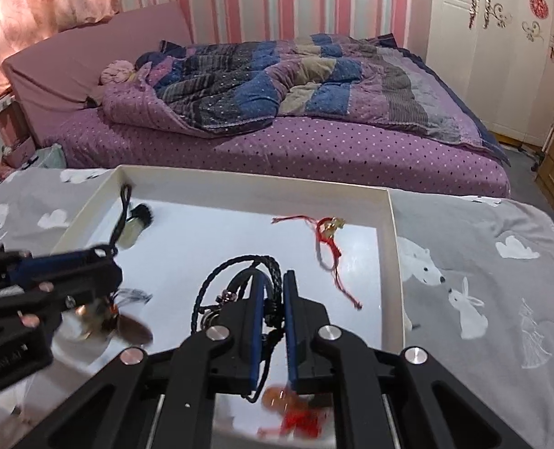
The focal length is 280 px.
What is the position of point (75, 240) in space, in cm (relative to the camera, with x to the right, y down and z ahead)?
(-22.1, 2.2, 25.1)

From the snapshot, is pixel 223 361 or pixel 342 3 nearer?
pixel 223 361

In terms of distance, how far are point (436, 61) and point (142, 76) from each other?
2010 mm

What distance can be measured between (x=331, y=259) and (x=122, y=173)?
0.273m

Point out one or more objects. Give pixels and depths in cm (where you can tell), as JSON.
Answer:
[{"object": "orange-and-red charm", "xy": [289, 407], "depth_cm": 16.7}, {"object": "striped quilt", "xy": [294, 90], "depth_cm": 108.1}, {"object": "red string bracelet", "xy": [327, 239]}, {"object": "grey animal-print cloth", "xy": [489, 294], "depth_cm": 21.5}, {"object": "tray", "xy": [391, 271], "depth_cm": 22.5}]

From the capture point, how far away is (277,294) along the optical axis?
0.116 meters

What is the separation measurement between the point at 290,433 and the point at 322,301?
11.3 cm

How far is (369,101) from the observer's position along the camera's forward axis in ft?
3.273

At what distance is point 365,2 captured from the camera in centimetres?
183.4

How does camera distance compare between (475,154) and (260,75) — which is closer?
(475,154)

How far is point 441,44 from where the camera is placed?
1504 millimetres

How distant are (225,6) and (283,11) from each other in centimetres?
57.3

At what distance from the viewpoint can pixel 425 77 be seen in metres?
1.284

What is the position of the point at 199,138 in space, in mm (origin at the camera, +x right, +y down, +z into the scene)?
(-278, -308, 950)

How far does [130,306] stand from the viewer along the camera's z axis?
0.223 m

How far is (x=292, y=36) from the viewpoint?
221.7 centimetres

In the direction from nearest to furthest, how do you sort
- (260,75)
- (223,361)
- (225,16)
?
(223,361), (260,75), (225,16)

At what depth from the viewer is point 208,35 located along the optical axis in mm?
2302
